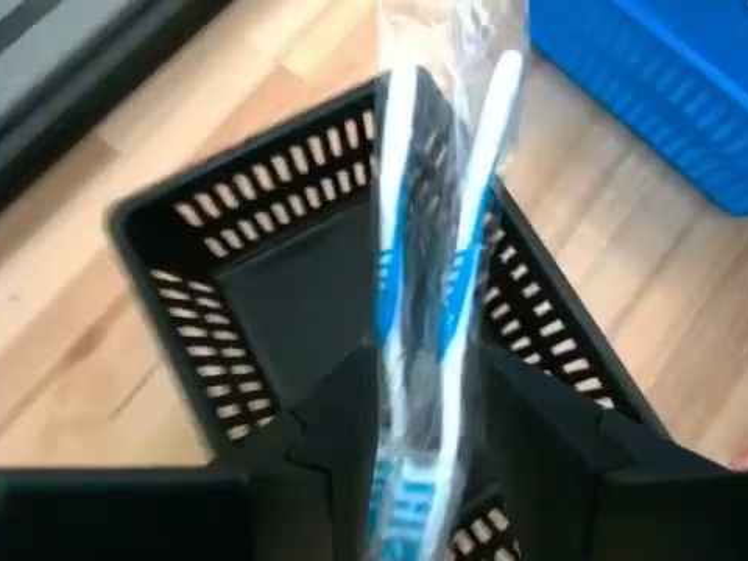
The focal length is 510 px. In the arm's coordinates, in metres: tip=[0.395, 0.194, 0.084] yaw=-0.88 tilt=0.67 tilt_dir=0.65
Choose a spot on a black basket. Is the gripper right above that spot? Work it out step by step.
Black basket: at (245, 242)
Spot straight below the gripper: (417, 395)
Error right in the image ≈ -0.063 m
Error up in the image ≈ 0.062 m
Image right, in the arm's axes = (cos(yaw), sin(yaw)) = (cos(-0.88), sin(-0.88)) = (0.637, -0.771)
Image up, in the arm's axes = (-sin(yaw), cos(yaw)) = (0.771, 0.637)
Move = error right · image right + error up · image up = -0.063 · (0.637, -0.771) + 0.062 · (0.771, 0.637) = (0.008, 0.088) m
Goal = tip + move = (0.395, 0.194) + (0.008, 0.088) = (0.403, 0.282) m
Length of the move = √(0.008² + 0.088²) = 0.088 m
Lined up (within 0.02 m)? 0.088 ≥ 0.02, so no
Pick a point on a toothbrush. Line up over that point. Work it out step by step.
Toothbrush: at (429, 482)
Spot straight below the gripper: (417, 395)
Error right in the image ≈ 0.003 m
Error up in the image ≈ -0.025 m
Image right, in the arm's axes = (cos(yaw), sin(yaw)) = (cos(-0.88), sin(-0.88)) = (0.637, -0.771)
Image up, in the arm's axes = (-sin(yaw), cos(yaw)) = (0.771, 0.637)
Move = error right · image right + error up · image up = 0.003 · (0.637, -0.771) + (-0.025) · (0.771, 0.637) = (-0.017, -0.018) m
Goal = tip + move = (0.395, 0.194) + (-0.017, -0.018) = (0.378, 0.176) m
Length of the move = √((-0.017)² + (-0.018)²) = 0.025 m
Lined up already (within 0.02 m)? 0.025 ≥ 0.02, so no
